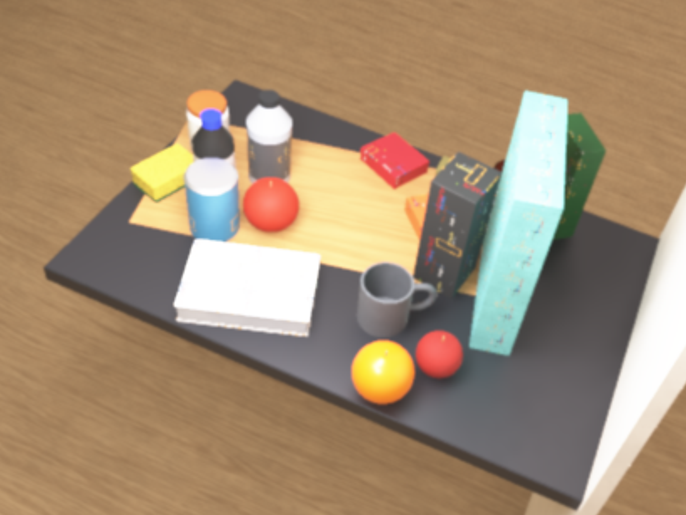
Prompt: Am I right that the box @ (394, 160) is closer to the camera than the point at (245, 317), or not?
Response: No

Prompt: Estimate the extra distance from the camera to the point at (51, 467) compared with the can @ (212, 200). No need to be exact.
Response: 754mm

Prompt: Give me the range from the camera to the sponge @ (161, 173). No need to be exact.
Response: 1287mm

Prompt: how far away is the point at (306, 317) from the camera in this shot
No need to be exact.
Response: 1124mm

Prompt: What depth would a depth sensor at the camera report for the point at (631, 235)? No need to be exact.
Response: 1313mm

